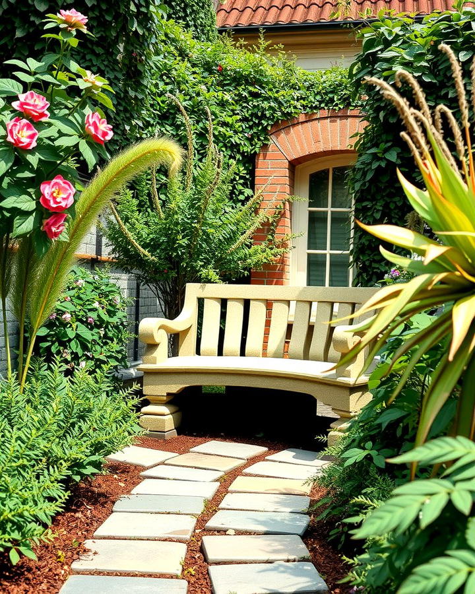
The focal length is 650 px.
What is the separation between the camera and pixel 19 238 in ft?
9.58

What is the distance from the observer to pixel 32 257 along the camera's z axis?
3016 millimetres

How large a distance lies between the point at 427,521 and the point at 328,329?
3.40m

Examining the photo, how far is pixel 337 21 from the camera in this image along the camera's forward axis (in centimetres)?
723

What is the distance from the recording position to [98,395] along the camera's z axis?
2938mm

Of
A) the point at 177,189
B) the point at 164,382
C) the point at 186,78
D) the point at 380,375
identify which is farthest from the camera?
the point at 186,78

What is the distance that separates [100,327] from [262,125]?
10.7 ft

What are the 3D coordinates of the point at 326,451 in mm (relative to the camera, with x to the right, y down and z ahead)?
(369, 637, 2666)

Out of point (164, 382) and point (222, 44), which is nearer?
point (164, 382)

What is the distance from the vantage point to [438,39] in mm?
4184

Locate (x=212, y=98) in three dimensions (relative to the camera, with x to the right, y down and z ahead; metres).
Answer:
(-0.24, -1.94, 6.30)

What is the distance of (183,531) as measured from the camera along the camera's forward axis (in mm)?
2432

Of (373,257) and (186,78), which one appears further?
(186,78)

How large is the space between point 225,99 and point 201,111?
0.29 m

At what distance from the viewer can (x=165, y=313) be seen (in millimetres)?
5395

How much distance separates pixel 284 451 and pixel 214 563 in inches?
67.9

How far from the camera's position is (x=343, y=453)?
226 cm

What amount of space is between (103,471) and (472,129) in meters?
3.33

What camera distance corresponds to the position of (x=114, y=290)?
443 cm

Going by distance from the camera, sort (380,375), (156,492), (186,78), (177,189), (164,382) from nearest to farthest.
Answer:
(380,375), (156,492), (164,382), (177,189), (186,78)

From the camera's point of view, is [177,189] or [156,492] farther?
[177,189]

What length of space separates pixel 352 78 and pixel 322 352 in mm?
2010

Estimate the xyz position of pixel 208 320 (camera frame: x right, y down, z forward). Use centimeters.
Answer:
(-21, 17, 469)
